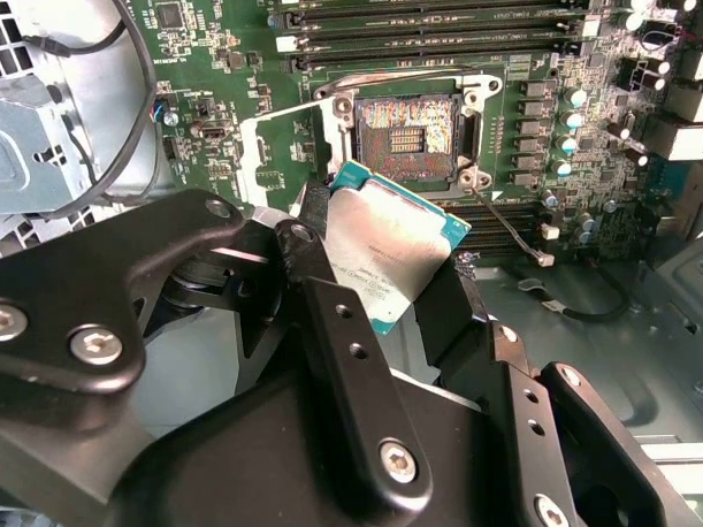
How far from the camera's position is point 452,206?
0.287 meters

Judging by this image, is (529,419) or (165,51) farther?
(165,51)

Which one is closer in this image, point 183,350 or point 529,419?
point 529,419

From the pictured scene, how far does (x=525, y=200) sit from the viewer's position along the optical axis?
28.5cm

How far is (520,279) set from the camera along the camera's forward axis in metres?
0.305

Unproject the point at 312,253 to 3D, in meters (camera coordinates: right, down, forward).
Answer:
(-0.009, -0.002, 0.108)

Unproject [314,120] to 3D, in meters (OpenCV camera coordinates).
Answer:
(-0.021, -0.082, 0.260)

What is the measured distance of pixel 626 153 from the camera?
0.268 metres

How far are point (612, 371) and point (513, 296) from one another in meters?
0.075

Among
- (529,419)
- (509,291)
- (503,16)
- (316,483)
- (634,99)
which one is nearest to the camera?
(316,483)

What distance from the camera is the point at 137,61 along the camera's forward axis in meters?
0.250

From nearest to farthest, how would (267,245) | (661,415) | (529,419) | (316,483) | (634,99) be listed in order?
(316,483)
(529,419)
(267,245)
(661,415)
(634,99)

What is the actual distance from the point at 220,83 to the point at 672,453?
27.6 centimetres

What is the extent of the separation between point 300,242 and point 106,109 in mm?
217

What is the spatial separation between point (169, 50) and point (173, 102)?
2.8cm

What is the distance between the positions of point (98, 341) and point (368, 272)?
96 millimetres

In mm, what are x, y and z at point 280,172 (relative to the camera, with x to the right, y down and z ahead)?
(-43, -56, 277)

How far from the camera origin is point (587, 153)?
26.9cm

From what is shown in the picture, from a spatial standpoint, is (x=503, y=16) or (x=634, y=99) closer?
(x=503, y=16)

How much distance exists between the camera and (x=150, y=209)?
9.4 cm

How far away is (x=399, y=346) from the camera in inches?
10.01

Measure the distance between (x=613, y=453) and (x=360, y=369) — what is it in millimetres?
56

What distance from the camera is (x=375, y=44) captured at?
0.237 meters
